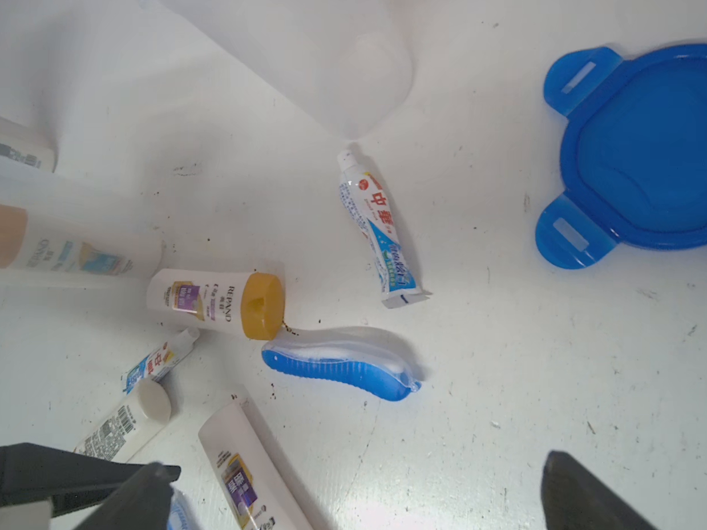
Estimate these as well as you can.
> Is it pixel x=344, y=118 or pixel x=43, y=136 that's closer to the camera? Reply in plain English.
Pixel x=344, y=118 is nearer.
> How far off is pixel x=371, y=91 from whoever took this picture? In mm, please. Reply in plain English.
221 mm or so.
> Find the distance between pixel x=581, y=104 and the camera. In mm, please. Reply in plain English.
197 mm, roughly.
> what is distance between pixel x=266, y=393 and pixel x=126, y=411
In mm, please. Reply in plain English.
Roughly 117 mm.
